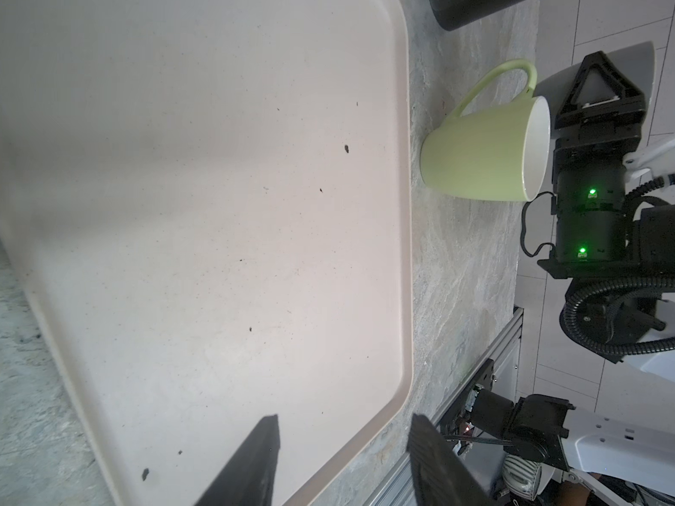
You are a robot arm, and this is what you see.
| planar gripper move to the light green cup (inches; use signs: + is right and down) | [5.1, -2.3] |
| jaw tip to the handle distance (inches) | 12.2 |
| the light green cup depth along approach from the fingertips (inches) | 8.2 |
